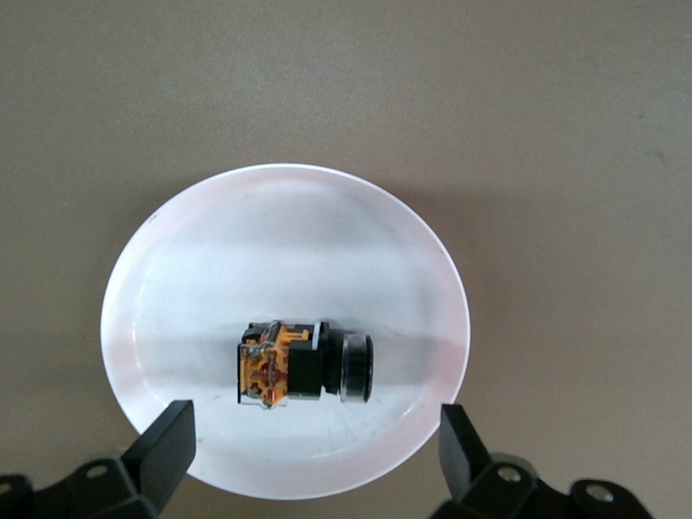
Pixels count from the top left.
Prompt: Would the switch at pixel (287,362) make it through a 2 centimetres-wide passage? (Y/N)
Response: N

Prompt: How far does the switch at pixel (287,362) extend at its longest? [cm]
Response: That's around 6.6 centimetres.

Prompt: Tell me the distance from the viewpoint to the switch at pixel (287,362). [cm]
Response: Somewhere near 20.3 centimetres.

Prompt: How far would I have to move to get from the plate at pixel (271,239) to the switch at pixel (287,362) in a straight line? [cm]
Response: Straight line: 6.2 centimetres.

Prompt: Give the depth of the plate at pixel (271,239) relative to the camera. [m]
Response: About 0.212 metres from the camera.

